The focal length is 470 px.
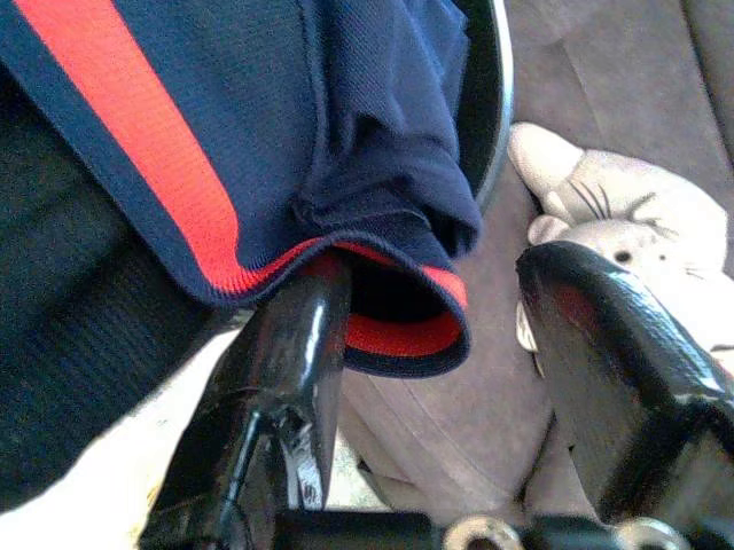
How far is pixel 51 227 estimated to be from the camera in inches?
2.82

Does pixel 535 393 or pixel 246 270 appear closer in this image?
pixel 246 270

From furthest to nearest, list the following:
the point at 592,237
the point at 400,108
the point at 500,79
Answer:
the point at 592,237 → the point at 500,79 → the point at 400,108

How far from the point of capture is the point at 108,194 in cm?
7.5

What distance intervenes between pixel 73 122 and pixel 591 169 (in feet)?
2.310

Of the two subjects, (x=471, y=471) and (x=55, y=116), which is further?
(x=471, y=471)

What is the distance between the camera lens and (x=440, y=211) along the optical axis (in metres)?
0.117

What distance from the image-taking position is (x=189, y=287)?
0.081 metres

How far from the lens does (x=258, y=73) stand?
89mm

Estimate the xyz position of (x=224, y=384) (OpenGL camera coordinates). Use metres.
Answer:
(-0.020, -0.016, -0.064)

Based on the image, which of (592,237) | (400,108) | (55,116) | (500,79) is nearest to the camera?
(55,116)

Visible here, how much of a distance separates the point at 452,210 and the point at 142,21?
76 mm

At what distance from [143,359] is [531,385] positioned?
65.4cm

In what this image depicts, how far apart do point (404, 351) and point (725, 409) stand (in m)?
0.064

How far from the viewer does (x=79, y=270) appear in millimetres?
74

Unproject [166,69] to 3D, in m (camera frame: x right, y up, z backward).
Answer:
(-0.034, 0.033, -0.077)

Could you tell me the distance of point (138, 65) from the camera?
0.245 feet

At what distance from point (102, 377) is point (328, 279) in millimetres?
41

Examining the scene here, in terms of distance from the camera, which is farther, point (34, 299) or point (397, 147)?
point (397, 147)

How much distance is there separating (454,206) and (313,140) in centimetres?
3.9

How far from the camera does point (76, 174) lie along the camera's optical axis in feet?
0.241

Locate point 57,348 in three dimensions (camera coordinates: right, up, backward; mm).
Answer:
(-48, -13, -72)

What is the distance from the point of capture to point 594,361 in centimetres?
6.9
